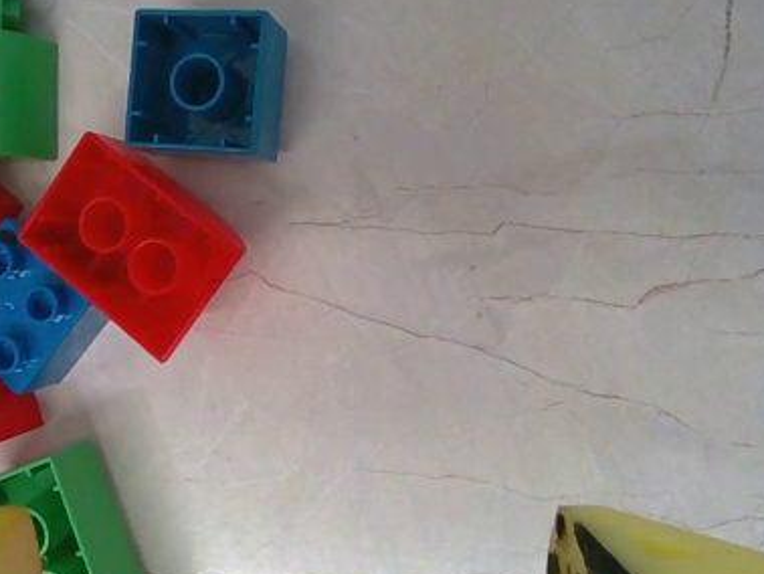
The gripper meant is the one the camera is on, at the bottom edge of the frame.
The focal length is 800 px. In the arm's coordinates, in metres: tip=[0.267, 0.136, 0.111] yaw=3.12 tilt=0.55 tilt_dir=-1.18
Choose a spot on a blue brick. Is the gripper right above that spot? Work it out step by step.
Blue brick: pixel (21, 318)
Spot straight below the gripper: (390, 413)
Offset right in the picture ≈ -0.088 m
Offset up in the picture ≈ 0.023 m
Picture right, in the arm's axes = (cos(yaw), sin(yaw)) = (cos(3.12), sin(3.12)) = (-1.000, 0.022)
Picture up, in the arm's axes = (-sin(yaw), cos(yaw)) = (-0.022, -1.000)
Move = offset right × picture right + offset up × picture up = -0.088 × (-1.000, 0.022) + 0.023 × (-0.022, -1.000) = (0.087, -0.025) m
Goal = tip + move = (0.267, 0.136) + (0.087, -0.025) = (0.354, 0.111) m
Length of the move = √(0.087² + (-0.025)²) = 0.091 m
Lined up (within 0.02 m)? 0.091 ≥ 0.02, so no
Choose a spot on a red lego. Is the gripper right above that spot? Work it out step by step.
Red lego: pixel (116, 227)
Spot straight below the gripper: (390, 413)
Offset right in the picture ≈ -0.061 m
Offset up in the picture ≈ 0.045 m
Picture right, in the arm's axes = (cos(yaw), sin(yaw)) = (cos(3.12), sin(3.12)) = (-1.000, 0.022)
Picture up, in the arm's axes = (-sin(yaw), cos(yaw)) = (-0.022, -1.000)
Move = offset right × picture right + offset up × picture up = -0.061 × (-1.000, 0.022) + 0.045 × (-0.022, -1.000) = (0.060, -0.046) m
Goal = tip + move = (0.267, 0.136) + (0.060, -0.046) = (0.327, 0.090) m
Length of the move = √(0.060² + (-0.046)²) = 0.076 m
Lined up (within 0.02 m)? 0.076 ≥ 0.02, so no
